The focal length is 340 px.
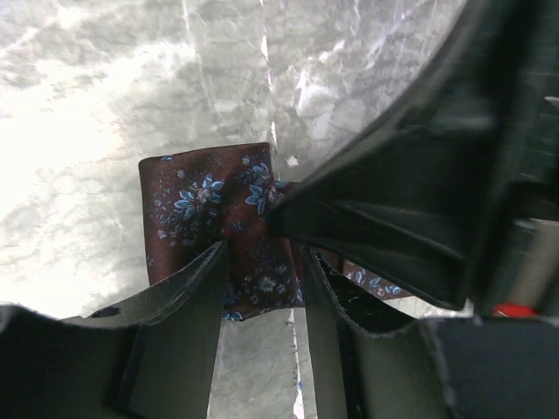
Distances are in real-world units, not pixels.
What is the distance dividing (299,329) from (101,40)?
0.548 feet

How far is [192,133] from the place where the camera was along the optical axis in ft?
0.514

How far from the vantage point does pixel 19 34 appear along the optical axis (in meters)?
0.130

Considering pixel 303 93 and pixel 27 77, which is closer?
pixel 27 77

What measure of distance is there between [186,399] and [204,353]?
2.0cm

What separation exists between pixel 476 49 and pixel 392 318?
57mm

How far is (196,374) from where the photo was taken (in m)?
0.096

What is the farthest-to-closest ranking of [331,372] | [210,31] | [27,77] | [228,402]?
[228,402], [210,31], [27,77], [331,372]

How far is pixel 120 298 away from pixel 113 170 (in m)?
0.058

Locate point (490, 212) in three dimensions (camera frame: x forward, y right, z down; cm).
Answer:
(8.3, 5.2, 0.0)

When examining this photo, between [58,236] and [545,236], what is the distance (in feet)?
0.540

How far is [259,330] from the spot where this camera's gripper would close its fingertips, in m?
0.054

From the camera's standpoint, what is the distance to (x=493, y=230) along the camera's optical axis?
0.086 m

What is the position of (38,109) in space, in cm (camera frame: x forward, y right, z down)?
(13.4, -9.5, -4.1)

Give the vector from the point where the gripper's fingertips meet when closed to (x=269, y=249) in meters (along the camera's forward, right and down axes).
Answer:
(0.001, 0.002, -0.001)

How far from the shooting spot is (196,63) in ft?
0.504

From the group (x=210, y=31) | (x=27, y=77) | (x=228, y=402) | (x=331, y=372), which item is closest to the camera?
(x=331, y=372)

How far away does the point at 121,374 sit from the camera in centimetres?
5.6

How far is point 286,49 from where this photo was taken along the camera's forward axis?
6.61 inches

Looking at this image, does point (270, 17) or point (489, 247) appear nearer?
point (489, 247)

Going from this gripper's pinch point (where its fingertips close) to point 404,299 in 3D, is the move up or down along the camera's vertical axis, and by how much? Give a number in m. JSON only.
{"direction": "down", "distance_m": 0.037}

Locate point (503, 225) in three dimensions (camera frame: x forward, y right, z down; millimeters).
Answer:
(82, 55, 3)

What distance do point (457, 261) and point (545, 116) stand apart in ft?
0.176

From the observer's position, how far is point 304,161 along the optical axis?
17.8 cm

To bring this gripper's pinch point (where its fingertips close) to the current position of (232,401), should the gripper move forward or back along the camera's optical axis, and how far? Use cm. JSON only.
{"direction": "forward", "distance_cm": 3.0}

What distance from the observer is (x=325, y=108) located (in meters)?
0.179
